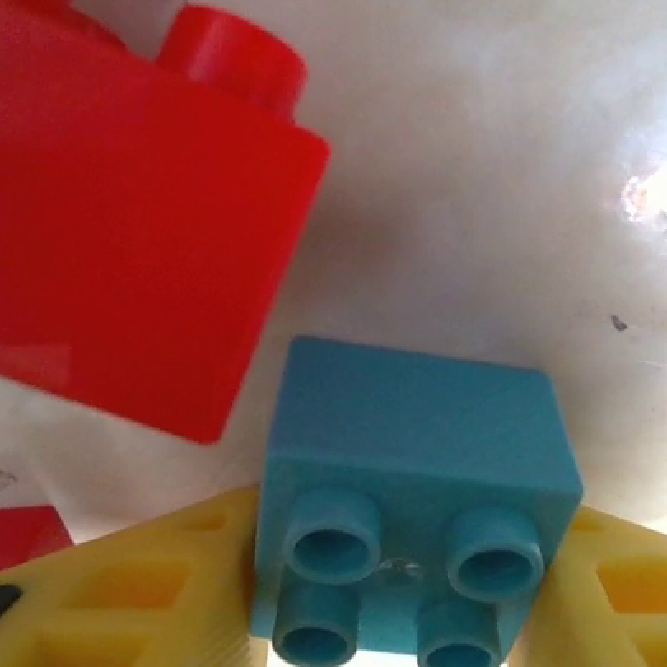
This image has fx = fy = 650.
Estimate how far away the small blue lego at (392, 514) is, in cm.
6.7
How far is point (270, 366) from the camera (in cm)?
7.9
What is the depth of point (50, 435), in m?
0.086
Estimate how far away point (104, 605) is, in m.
0.070
